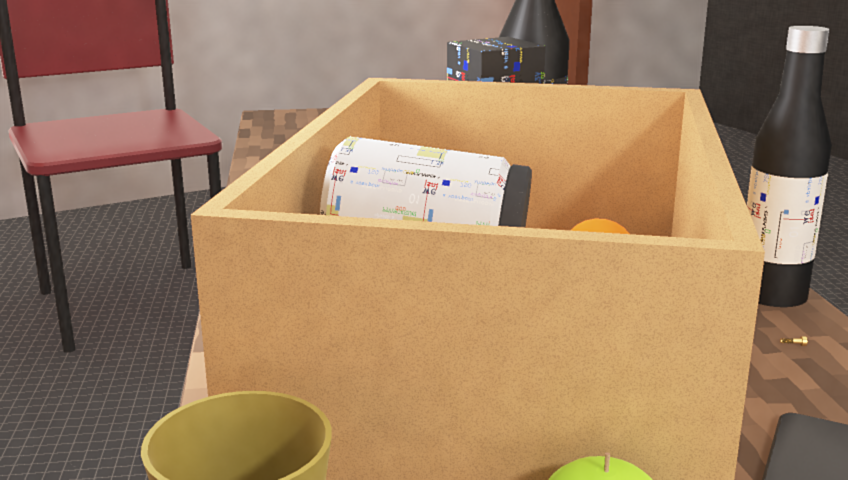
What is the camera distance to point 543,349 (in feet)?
1.643

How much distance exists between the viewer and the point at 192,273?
2649 millimetres

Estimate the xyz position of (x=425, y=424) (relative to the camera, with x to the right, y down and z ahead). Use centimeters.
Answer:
(0.1, 10.4, 53.1)

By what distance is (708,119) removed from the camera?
72.1 centimetres

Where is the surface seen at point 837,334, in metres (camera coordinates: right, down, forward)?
(0.333, 0.076, 0.755)

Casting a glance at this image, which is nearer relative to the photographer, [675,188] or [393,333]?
[393,333]

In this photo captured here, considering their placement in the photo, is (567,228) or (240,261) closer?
(240,261)

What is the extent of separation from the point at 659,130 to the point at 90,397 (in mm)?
1554

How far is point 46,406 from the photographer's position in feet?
6.471

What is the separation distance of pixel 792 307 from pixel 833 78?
3277 millimetres

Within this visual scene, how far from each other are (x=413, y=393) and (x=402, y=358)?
2.2 centimetres

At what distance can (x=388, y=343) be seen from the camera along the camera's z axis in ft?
1.698

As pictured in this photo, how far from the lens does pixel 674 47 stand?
4.230 m

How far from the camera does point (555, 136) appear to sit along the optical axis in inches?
33.59

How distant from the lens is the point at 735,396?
48.9 cm

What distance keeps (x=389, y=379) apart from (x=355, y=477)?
0.071 meters

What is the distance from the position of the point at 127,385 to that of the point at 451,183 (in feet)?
5.328

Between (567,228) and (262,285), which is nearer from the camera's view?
(262,285)

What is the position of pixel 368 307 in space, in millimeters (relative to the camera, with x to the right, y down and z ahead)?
(-30, 37, 512)

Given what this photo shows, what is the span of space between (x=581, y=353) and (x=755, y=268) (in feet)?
0.323

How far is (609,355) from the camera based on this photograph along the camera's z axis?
49.5 cm

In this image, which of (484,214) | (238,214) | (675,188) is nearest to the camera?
(238,214)

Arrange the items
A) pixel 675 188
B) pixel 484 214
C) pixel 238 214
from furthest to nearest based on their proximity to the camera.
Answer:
pixel 675 188
pixel 484 214
pixel 238 214
